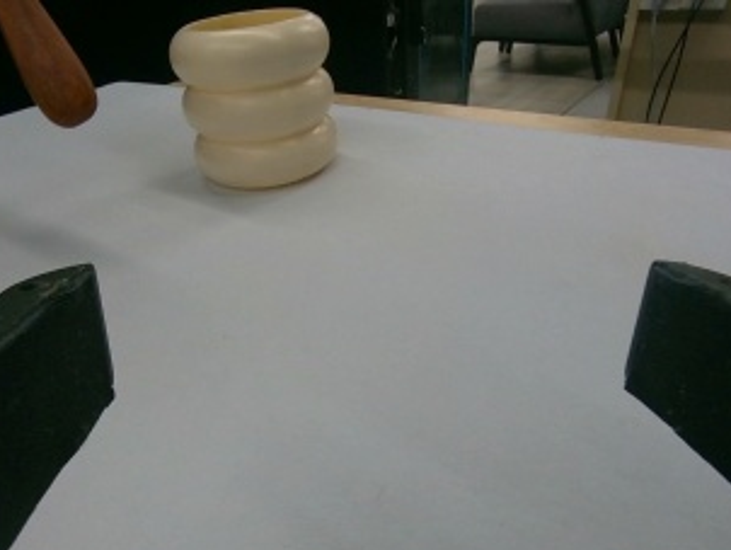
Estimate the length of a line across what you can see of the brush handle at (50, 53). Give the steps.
Actual size ~ 2.7 cm
Endpoints: (20, 69), (69, 44)
Size in the image = sqrt((69 - 20)**2 + (69 - 44)**2) = 55 px
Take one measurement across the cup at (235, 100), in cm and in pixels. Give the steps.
Actual size ~ 10.1 cm
Endpoints: (181, 106), (333, 92)
Size in the image = sqrt((333 - 181)**2 + (106 - 92)**2) = 153 px
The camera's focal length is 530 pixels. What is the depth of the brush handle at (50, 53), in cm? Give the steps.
Distance = focal length * actual size / size in the image = 530 * 2.7 / 55 = 26.0 cm
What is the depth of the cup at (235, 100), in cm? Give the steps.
Distance = focal length * actual size / size in the image = 530 * 10.1 / 153 = 35.0 cm
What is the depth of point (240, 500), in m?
0.16
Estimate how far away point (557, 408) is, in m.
0.18
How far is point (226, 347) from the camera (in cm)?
22.5
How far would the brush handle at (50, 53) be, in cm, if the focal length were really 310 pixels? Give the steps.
Distance = focal length * actual size / size in the image = 310 * 2.7 / 55 = 15.2 cm
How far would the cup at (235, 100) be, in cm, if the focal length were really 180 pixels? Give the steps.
Distance = focal length * actual size / size in the image = 180 * 10.1 / 153 = 11.9 cm
